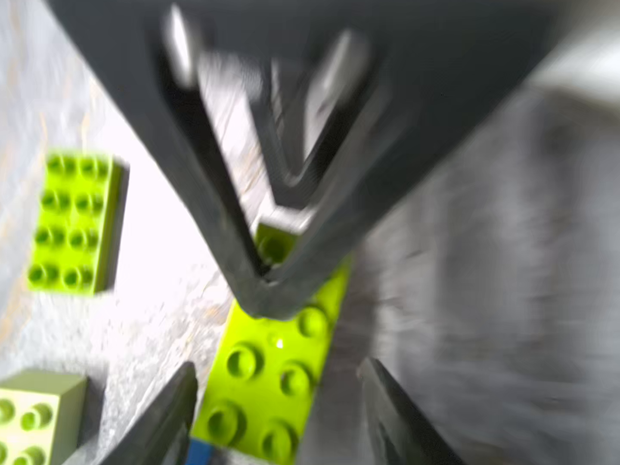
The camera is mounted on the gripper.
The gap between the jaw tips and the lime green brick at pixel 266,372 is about 10 millimeters.
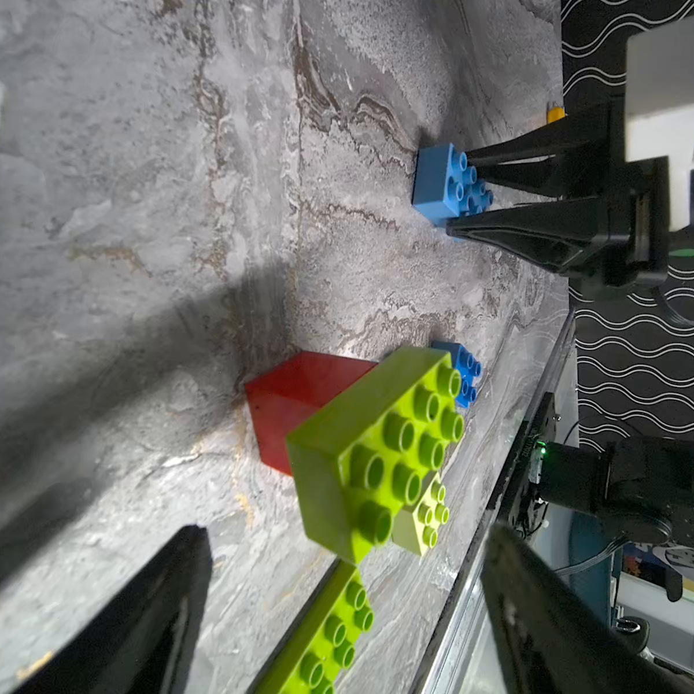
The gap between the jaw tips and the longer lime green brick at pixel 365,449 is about 22 millimeters.
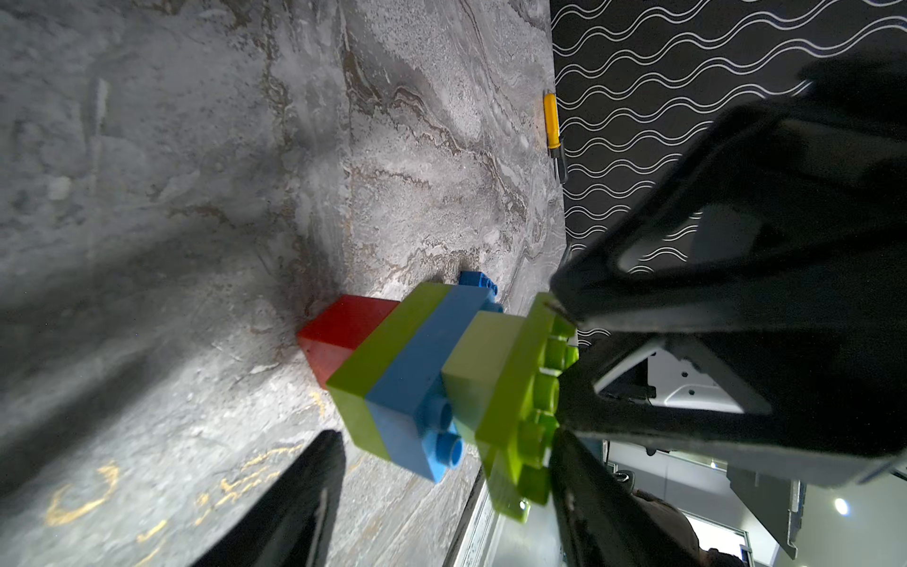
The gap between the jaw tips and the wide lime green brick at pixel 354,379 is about 38 millimeters.
